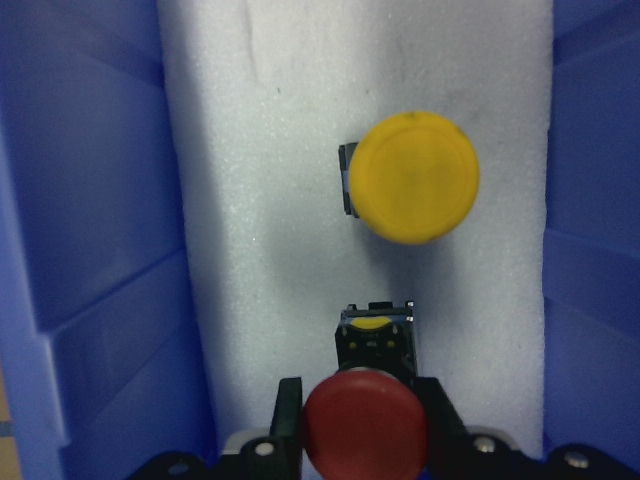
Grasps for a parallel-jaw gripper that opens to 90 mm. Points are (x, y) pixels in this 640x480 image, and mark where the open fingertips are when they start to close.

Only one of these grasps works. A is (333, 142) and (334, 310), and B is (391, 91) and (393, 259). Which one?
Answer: B

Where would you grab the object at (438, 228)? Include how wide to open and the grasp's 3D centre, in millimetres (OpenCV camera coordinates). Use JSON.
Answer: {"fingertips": [[396, 262], [401, 88]], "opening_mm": 61, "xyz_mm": [26, -22, 165]}

